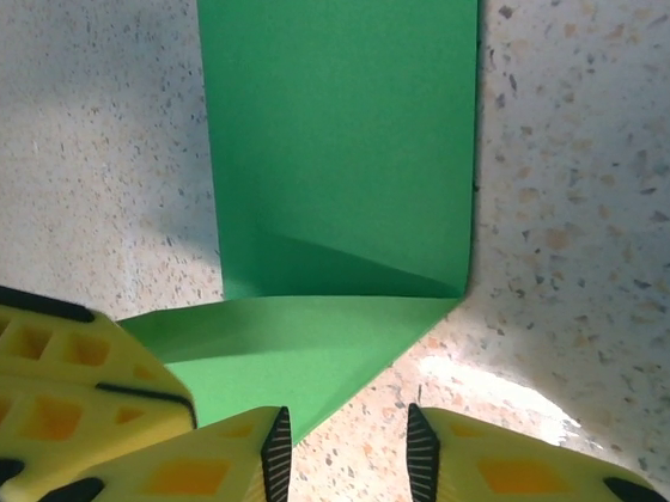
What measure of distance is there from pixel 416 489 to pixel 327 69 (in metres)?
0.102

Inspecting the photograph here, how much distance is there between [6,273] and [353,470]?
1.548 feet

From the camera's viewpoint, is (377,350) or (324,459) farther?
(324,459)

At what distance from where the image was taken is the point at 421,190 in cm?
11.0

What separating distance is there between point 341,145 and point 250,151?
41mm

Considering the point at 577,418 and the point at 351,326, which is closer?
the point at 577,418

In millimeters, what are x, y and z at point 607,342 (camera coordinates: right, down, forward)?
(52, 17, 87)

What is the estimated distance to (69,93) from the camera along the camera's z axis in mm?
263

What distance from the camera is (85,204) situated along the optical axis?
0.902ft

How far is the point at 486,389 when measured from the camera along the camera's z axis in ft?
0.352

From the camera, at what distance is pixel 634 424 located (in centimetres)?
8.6

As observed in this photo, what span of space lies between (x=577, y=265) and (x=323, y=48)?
0.274ft

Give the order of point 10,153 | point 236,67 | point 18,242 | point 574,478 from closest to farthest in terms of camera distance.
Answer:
point 574,478 → point 236,67 → point 10,153 → point 18,242

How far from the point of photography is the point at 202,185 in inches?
7.09

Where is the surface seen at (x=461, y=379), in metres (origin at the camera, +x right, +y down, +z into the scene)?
(0.030, 0.031, 0.112)

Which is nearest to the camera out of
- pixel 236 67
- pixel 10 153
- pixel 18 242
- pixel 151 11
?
pixel 236 67

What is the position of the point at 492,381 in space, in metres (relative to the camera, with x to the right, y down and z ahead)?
(0.036, 0.030, 0.106)

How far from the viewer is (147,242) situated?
223mm

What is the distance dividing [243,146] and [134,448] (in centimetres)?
9.6

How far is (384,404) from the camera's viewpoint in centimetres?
13.1

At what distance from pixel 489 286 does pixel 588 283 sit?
20mm

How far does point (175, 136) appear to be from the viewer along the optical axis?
0.188 meters

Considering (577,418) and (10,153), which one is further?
(10,153)
